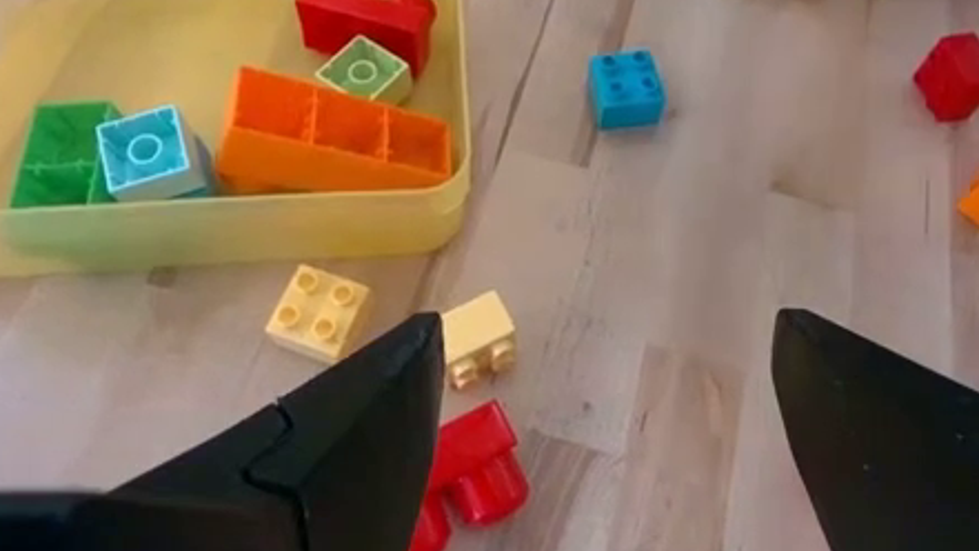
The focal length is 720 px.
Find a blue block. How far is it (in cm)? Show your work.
Location: (624, 83)
Edge pixels: (622, 51), (632, 126)
Size in pixels = √((632 - 622)² + (126 - 51)²) = 76 px
Physical size ≈ 3.8 cm
Depth = focal length × physical size / size in pixels = 720 × 3.8 / 76 = 36.0 cm
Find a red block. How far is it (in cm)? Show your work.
Location: (955, 76)
Edge pixels: (937, 44), (975, 109)
Size in pixels = √((975 - 937)² + (109 - 44)²) = 75 px
Physical size ≈ 3.9 cm
Depth = focal length × physical size / size in pixels = 720 × 3.9 / 75 = 37.4 cm
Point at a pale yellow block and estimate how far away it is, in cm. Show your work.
Location: (318, 316)
Edge pixels: (281, 300), (360, 330)
Size in pixels = √((360 - 281)² + (330 - 300)²) = 85 px
Physical size ≈ 3.4 cm
Depth = focal length × physical size / size in pixels = 720 × 3.4 / 85 = 28.8 cm
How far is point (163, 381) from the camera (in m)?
0.295
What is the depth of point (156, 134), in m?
0.300
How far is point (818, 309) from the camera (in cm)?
32.6
